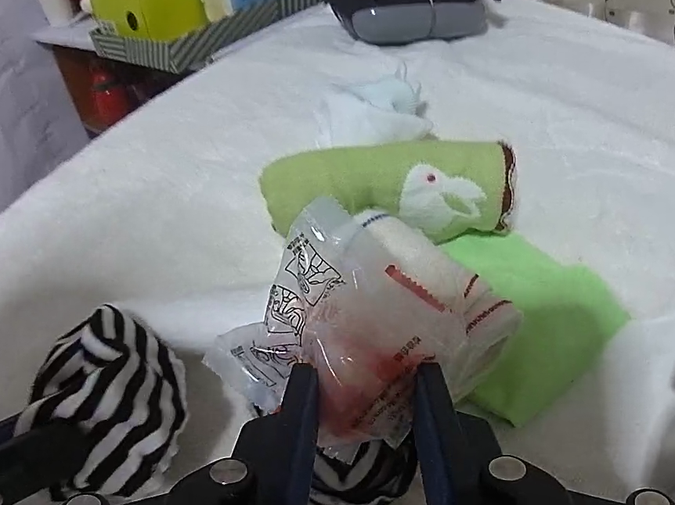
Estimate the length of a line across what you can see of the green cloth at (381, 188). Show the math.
Physical size ≈ 10.8 cm
Edges: (260, 185), (510, 192)
Size in pixels = sqrt((510 - 260)^2 + (192 - 185)^2) = 250 px
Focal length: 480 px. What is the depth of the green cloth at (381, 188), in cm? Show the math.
Distance from the camera = focal length * physical size / size in pixels = 480 * 10.8 / 250 = 20.7 cm
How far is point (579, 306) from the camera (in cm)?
19.9
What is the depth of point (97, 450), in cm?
12.7
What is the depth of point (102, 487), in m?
0.128
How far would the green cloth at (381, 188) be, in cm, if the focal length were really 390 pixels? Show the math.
Distance from the camera = focal length * physical size / size in pixels = 390 * 10.8 / 250 = 16.8 cm
